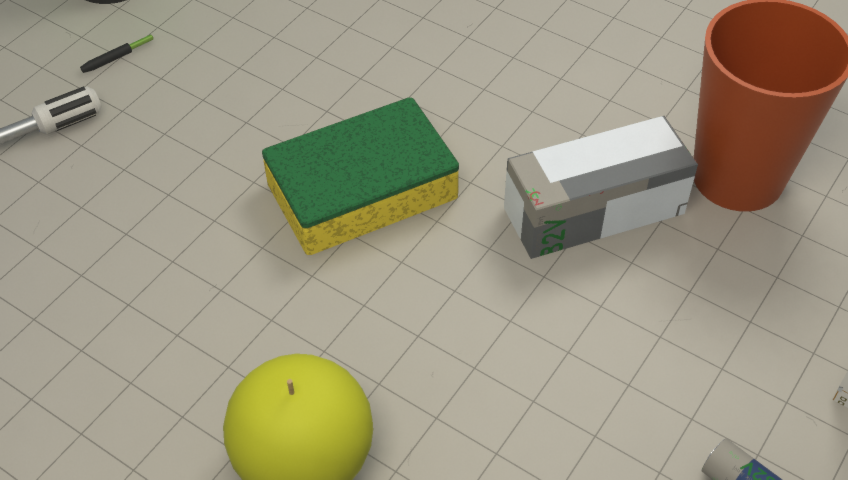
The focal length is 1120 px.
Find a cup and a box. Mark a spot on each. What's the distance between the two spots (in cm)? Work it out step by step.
Cup: pixel (755, 120), depth ≈ 60.9 cm
Box: pixel (598, 186), depth ≈ 63.2 cm
Difference across the image ≈ 8.9 cm
Depth difference = 63.2 - 60.9 = 2.3 cm
Straight-line distance = sqrt(difference across the image^2 + depth difference^2) = sqrt(8.9^2 + 2.3^2) = 9.2 cm
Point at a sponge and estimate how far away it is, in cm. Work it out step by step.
Position in the image: (360, 174)
Edge pixels: (279, 205), (443, 142)
Apparent span = sqrt((443 - 279)^2 + (205 - 142)^2) = 176 px
Actual span ≈ 10.5 cm
Depth = focal length * actual span / apparent span = 1120 * 10.5 / 176 = 66.8 cm
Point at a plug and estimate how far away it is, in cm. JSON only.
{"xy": [113, 54], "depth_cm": 76.3}
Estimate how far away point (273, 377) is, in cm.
53.3
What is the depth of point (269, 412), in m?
0.52
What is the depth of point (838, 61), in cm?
62.2
